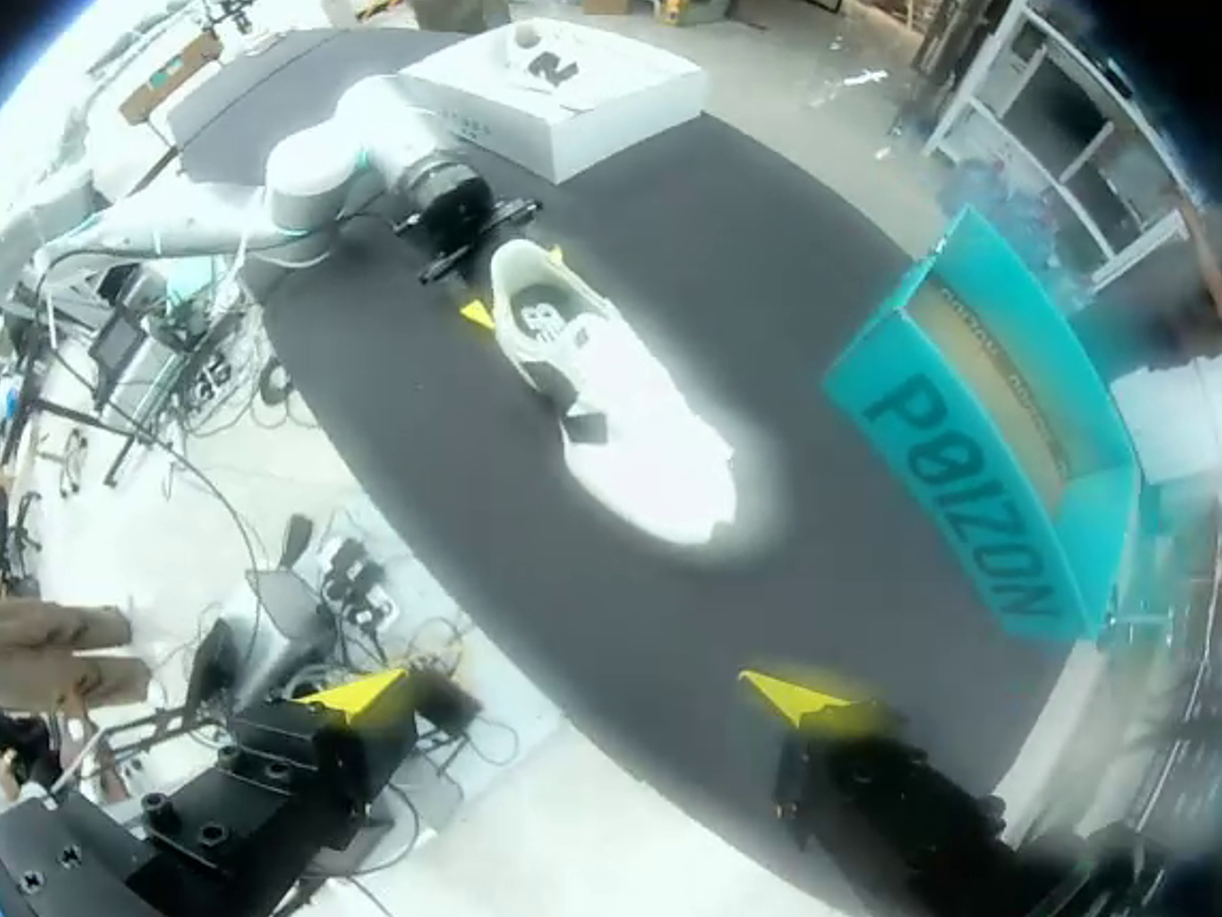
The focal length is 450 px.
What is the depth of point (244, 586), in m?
0.860
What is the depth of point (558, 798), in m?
1.076
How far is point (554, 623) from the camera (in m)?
0.392
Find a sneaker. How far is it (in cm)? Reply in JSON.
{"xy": [648, 458], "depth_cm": 33.7}
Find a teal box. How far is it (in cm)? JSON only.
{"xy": [932, 381], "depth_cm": 26.7}
